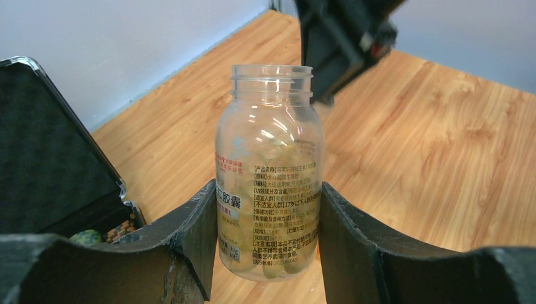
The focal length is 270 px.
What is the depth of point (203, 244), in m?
0.100
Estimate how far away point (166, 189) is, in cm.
44.4
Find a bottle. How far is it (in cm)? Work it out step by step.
Pixel: (270, 128)
Edge pixels: (269, 65), (269, 281)
Apparent span = 281 - 65 = 216 px
Real span ≈ 9.0 cm
Depth = focal length * real span / apparent span = 270 * 9.0 / 216 = 11.2 cm
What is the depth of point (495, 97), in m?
0.523
